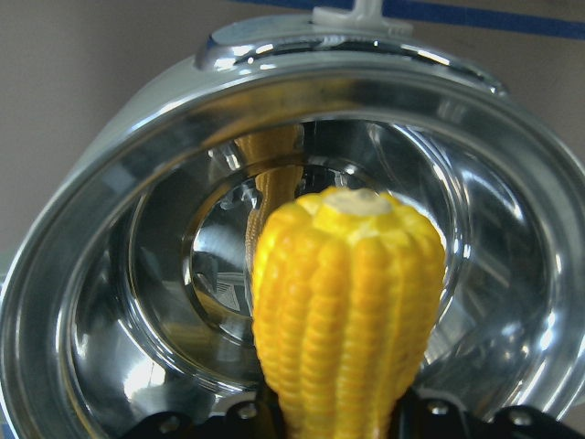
- How far is the point at (528,92) beyond the point at (440,130) as seen from the camera, in centimeters? Answer in JSON.
- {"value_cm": 12.9}
- How far is the point at (568,143) beyond the point at (58,97) as seen from the camera, in centimeters? Answer in JSON.
- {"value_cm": 5.7}
- How far is the point at (454,375) beyond the point at (403,358) as seen from the camera, in centimeters? Answer in JSON.
- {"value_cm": 11.0}
- Estimate depth: the point at (4,141). I need it in centimeters. Answer in JSON.
- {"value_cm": 23.9}
- Next, the distance between the point at (440,130) and the point at (528,92). I need it in centimeters. Answer in JSON.
- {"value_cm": 17.2}
